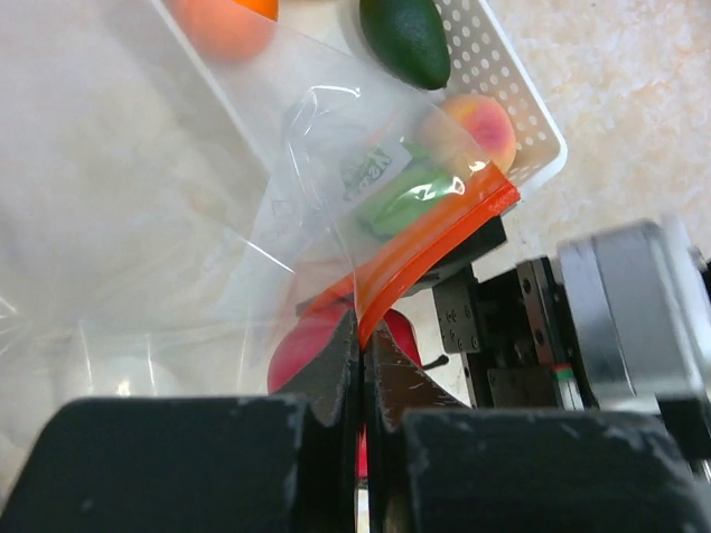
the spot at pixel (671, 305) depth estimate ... 96 millimetres
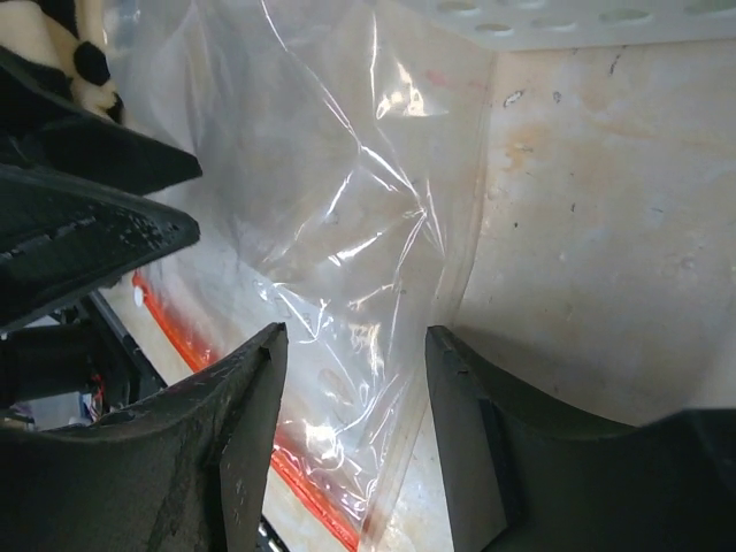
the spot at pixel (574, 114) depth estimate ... 120 millimetres
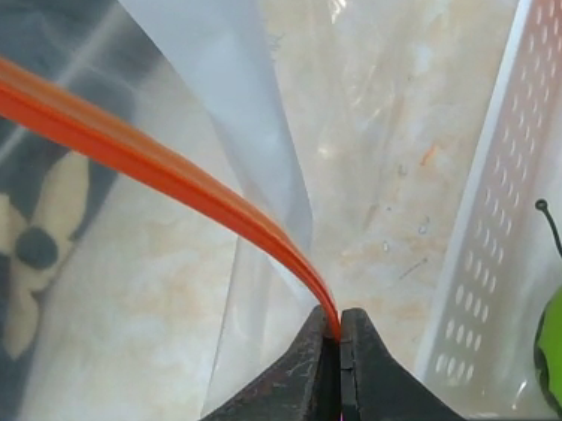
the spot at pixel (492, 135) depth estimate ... 237 millimetres
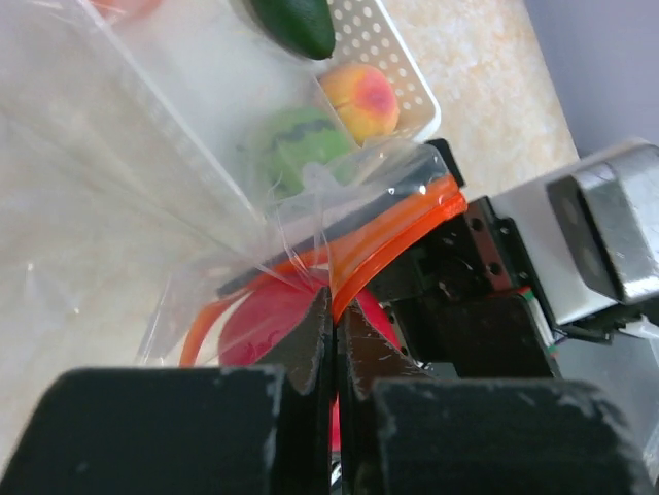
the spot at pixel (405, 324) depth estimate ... 224 millimetres
